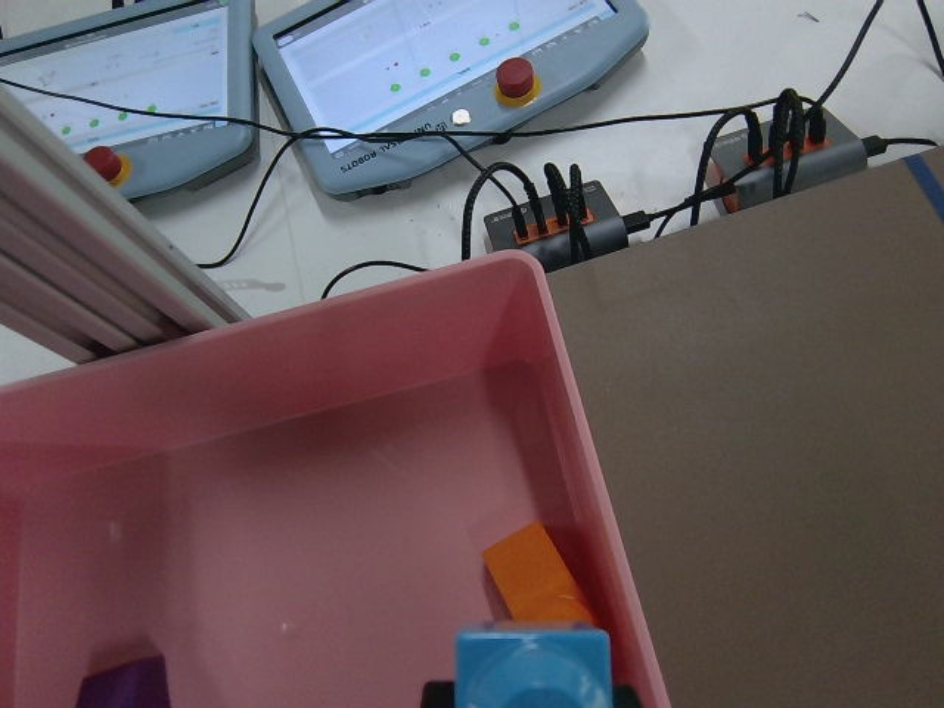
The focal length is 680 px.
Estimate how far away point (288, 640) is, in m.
0.338
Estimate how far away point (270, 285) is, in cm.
55.9
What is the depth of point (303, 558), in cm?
35.2
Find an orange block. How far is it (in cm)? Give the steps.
Position in the image: (539, 589)
Edges: (508, 605), (568, 571)
Size in the image = √((568 − 508)² + (605 − 571)²) = 69 px
True size ≈ 3.0 cm
Distance = focal length × true size ÷ size in the image = 680 × 3.0 ÷ 69 = 29.6 cm
